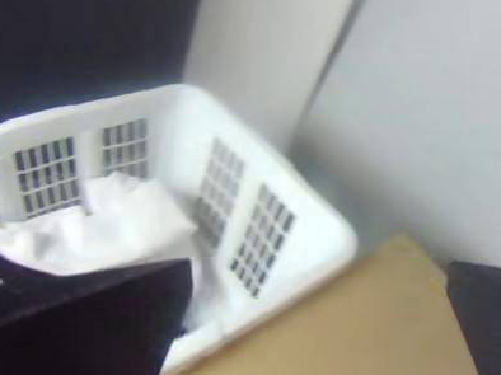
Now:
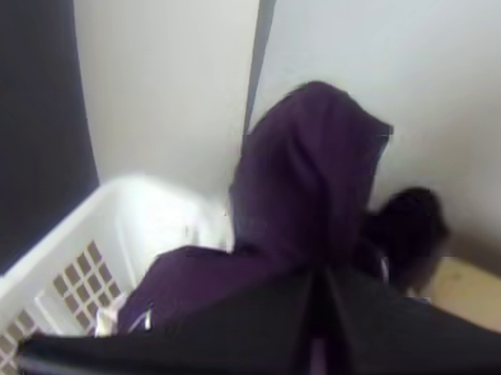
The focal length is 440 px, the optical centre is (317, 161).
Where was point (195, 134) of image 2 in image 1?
[263, 108]
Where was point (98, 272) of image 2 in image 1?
[137, 145]
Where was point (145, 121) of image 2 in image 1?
[228, 87]
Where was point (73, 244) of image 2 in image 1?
[131, 110]
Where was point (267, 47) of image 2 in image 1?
[340, 50]
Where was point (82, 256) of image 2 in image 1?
[132, 124]
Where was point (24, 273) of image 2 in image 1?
[87, 110]
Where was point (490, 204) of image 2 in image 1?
[476, 235]
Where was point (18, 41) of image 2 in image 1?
out of view
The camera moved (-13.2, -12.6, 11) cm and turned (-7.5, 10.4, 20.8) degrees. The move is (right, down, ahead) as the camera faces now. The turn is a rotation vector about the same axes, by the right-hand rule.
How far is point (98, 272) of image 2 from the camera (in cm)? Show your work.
Match in image 1: (137, 145)
Lens distortion: too large to triangulate
Depth ~ 51.2 cm
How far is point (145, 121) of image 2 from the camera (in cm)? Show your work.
Match in image 1: (228, 87)
Lens distortion: too large to triangulate
Depth ~ 106.0 cm
